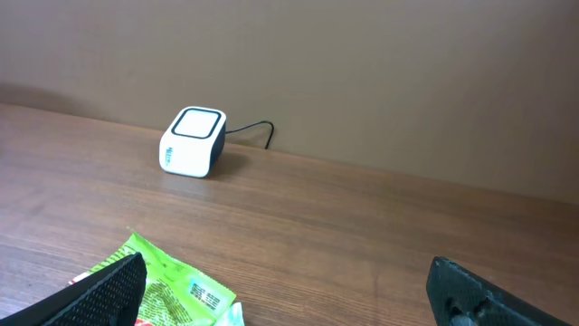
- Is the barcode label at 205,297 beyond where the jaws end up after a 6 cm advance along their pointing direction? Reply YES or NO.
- YES
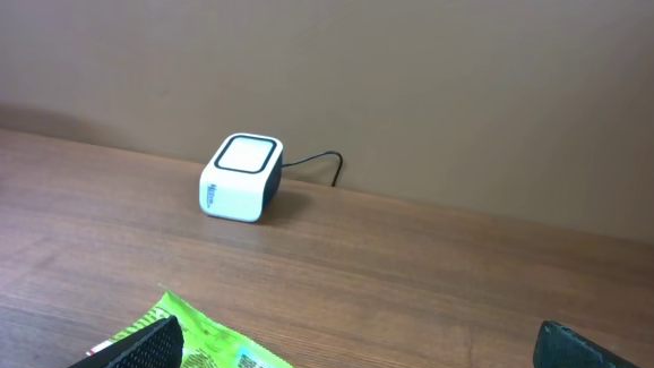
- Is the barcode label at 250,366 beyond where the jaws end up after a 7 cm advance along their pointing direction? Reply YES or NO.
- YES
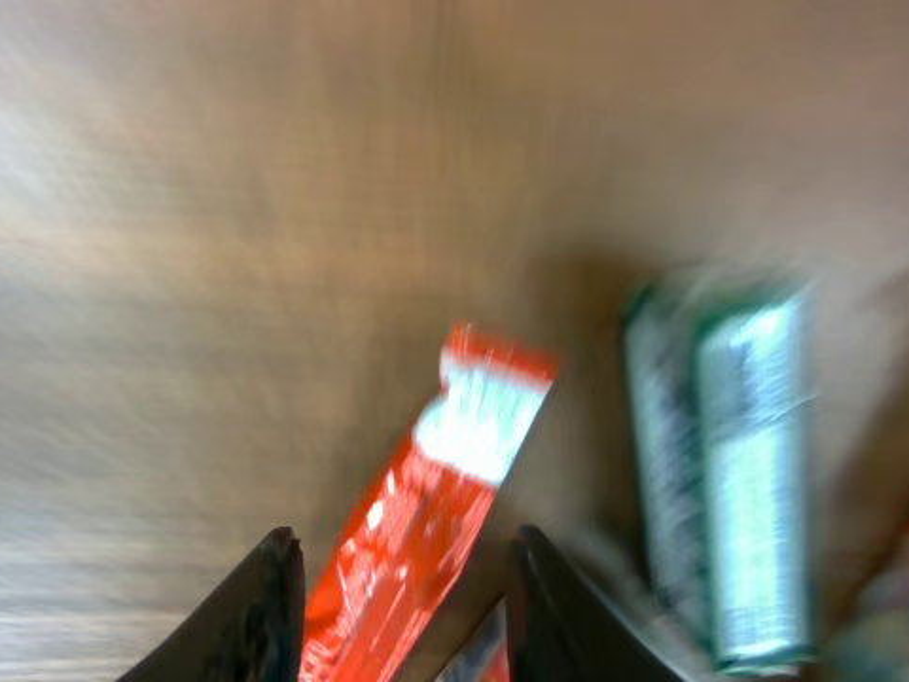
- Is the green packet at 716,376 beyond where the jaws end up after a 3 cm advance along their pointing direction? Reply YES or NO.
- YES
